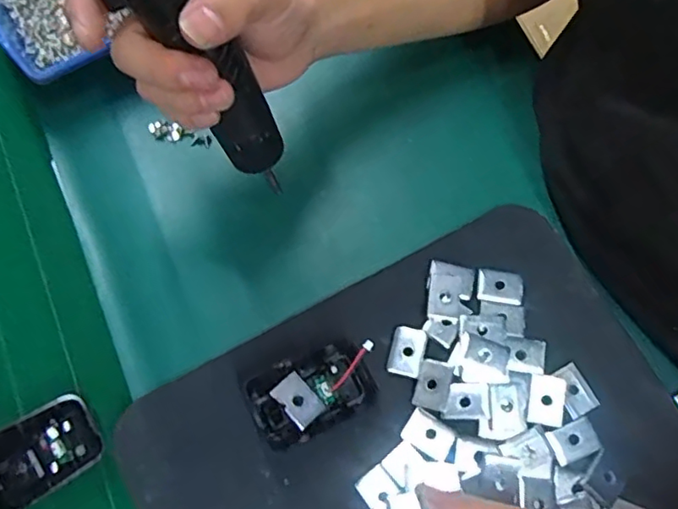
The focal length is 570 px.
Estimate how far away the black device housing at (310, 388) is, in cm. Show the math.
Edges: (244, 390), (373, 344)
Actual span ≈ 7.8 cm
Apparent span = √((373 − 244)² + (390 − 344)²) = 137 px
Distance from the camera = focal length × actual span ÷ apparent span = 570 × 7.8 ÷ 137 = 32.5 cm
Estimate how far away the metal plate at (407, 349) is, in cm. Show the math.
Edges: (412, 328), (401, 375)
Actual span ≈ 2.9 cm
Apparent span = √((412 − 401)² + (375 − 328)²) = 48 px
Distance from the camera = focal length × actual span ÷ apparent span = 570 × 2.9 ÷ 48 = 34.4 cm
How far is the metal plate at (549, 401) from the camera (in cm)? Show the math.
Edges: (549, 375), (543, 425)
Actual span ≈ 3.0 cm
Apparent span = √((549 − 543)² + (425 − 375)²) = 50 px
Distance from the camera = focal length × actual span ÷ apparent span = 570 × 3.0 ÷ 50 = 34.2 cm
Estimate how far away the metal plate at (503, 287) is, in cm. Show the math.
Edges: (477, 283), (523, 290)
Actual span ≈ 2.9 cm
Apparent span = √((523 − 477)² + (290 − 283)²) = 47 px
Distance from the camera = focal length × actual span ÷ apparent span = 570 × 2.9 ÷ 47 = 35.2 cm
